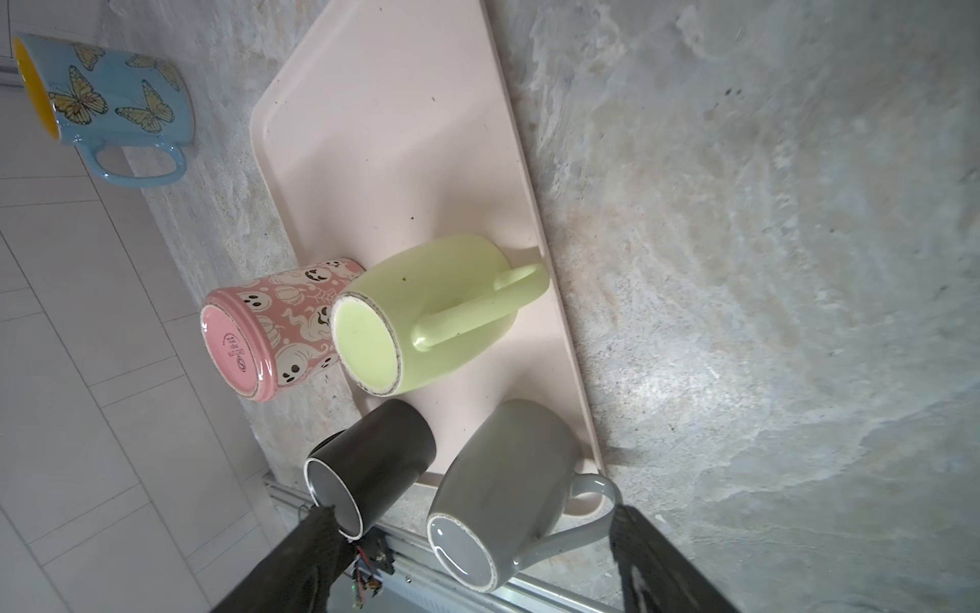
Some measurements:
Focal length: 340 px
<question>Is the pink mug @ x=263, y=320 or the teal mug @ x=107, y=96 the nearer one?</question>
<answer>pink mug</answer>
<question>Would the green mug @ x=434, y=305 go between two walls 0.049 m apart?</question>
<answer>Nope.</answer>
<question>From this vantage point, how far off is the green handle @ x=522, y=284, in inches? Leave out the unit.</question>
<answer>7.3</answer>
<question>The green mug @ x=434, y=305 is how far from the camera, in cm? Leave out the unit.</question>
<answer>18.1</answer>
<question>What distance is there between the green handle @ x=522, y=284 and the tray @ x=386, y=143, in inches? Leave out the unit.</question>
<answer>6.4</answer>
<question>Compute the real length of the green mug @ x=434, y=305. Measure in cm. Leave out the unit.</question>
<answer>11.8</answer>
